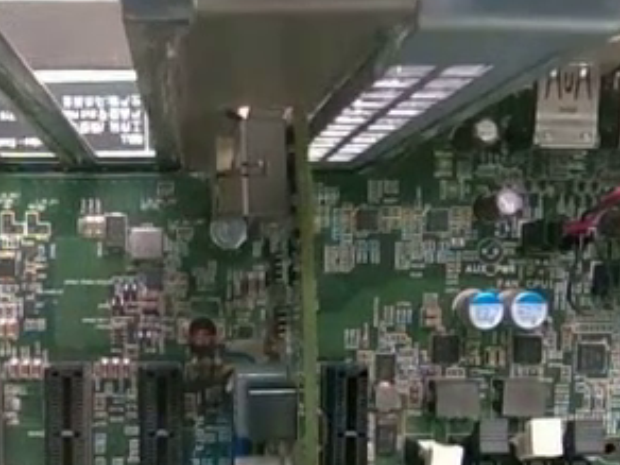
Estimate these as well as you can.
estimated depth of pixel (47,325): 17.9 centimetres
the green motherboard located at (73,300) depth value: 18.0 centimetres
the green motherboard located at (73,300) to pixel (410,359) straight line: 7.7 centimetres
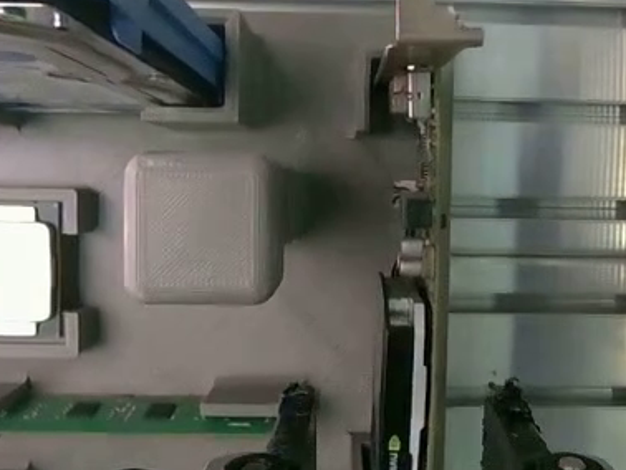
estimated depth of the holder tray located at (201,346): 26.8 centimetres
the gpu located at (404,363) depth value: 18.7 centimetres
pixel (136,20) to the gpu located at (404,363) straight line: 11.4 centimetres
